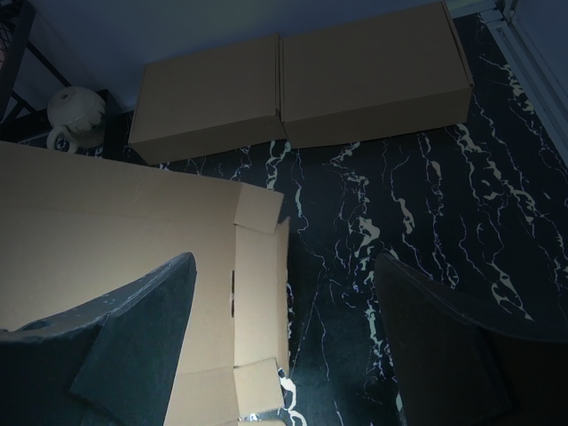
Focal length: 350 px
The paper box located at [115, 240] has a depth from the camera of thirty-seven centimetres.
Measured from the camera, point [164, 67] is sixty-three centimetres away.
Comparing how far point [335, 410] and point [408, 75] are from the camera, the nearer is point [335, 410].
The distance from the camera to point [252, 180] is fifty-five centimetres.
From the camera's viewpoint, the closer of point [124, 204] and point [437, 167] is point [124, 204].
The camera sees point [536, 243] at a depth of forty-one centimetres.
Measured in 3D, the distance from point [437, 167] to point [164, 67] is fifty centimetres.
